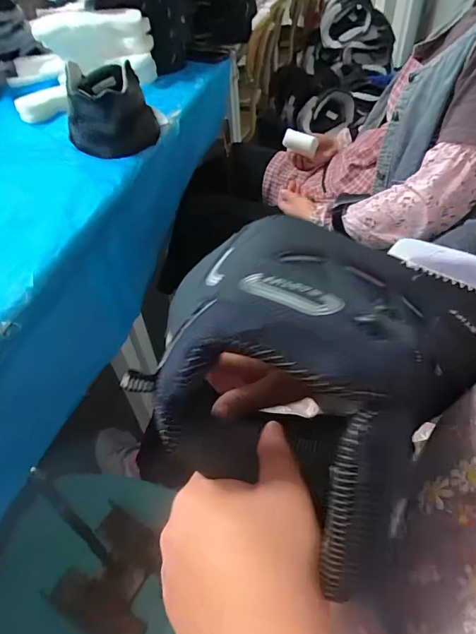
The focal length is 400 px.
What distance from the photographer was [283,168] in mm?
1048

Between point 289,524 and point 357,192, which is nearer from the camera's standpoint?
point 289,524

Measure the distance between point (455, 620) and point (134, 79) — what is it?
830mm

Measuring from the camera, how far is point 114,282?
0.70m

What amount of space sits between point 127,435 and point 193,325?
3.320ft

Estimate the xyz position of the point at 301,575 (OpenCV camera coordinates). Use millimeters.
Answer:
(28, 112, 174)

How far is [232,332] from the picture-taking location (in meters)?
0.18

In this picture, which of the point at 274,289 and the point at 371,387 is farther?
the point at 274,289

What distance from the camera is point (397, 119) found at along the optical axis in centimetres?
73.4

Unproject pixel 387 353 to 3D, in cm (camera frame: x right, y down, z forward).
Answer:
(6.3, 1.5, 17.0)

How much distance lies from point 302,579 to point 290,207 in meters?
0.76

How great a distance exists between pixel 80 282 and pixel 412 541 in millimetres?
544

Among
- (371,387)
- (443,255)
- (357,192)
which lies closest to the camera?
(371,387)

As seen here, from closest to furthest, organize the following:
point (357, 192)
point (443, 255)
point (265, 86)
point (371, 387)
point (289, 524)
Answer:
1. point (371, 387)
2. point (289, 524)
3. point (443, 255)
4. point (357, 192)
5. point (265, 86)

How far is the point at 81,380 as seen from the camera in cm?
68.3

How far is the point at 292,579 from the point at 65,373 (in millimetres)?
574

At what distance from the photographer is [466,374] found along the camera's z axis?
0.27 metres

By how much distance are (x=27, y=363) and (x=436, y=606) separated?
1.966ft

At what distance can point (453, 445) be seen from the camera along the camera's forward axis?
0.753ft

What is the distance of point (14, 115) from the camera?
0.92 metres

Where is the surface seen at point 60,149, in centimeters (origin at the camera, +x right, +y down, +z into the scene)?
(-35.2, -33.2, 79.6)

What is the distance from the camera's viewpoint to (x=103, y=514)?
611mm

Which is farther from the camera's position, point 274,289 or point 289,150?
point 289,150
